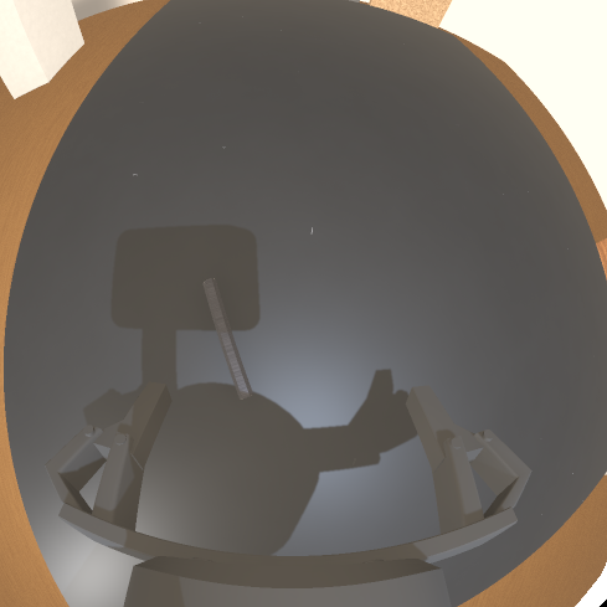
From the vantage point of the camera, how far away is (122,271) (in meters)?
0.125

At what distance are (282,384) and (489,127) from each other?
0.363 m

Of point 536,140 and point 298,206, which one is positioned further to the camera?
point 536,140

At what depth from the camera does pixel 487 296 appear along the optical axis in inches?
6.35

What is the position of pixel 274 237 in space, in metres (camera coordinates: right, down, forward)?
(-0.015, -0.036, 0.144)

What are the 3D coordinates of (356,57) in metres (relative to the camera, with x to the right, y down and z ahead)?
(0.065, -0.279, 0.218)

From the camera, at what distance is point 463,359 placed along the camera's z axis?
14.7cm

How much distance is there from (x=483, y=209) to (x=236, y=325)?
20.9 centimetres

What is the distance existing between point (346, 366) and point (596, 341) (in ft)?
1.070

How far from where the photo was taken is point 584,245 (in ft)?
0.724

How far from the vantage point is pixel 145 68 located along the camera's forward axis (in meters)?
0.169

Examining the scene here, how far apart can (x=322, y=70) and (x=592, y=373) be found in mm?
431

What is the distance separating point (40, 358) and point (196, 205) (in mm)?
133

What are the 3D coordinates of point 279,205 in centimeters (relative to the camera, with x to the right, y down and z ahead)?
(-1.3, -5.6, 15.0)

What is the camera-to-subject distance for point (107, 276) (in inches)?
4.84

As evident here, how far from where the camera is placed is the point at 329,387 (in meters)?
0.130

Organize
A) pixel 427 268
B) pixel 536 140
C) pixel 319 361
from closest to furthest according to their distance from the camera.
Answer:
pixel 319 361 < pixel 427 268 < pixel 536 140

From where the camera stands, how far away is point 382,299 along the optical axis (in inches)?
5.75

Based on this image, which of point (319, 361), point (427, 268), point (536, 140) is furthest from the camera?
point (536, 140)

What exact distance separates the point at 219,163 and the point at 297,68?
14.9cm

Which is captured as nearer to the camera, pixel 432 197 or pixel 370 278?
pixel 370 278

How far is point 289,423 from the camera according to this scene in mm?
123

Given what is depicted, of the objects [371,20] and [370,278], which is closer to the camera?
[370,278]
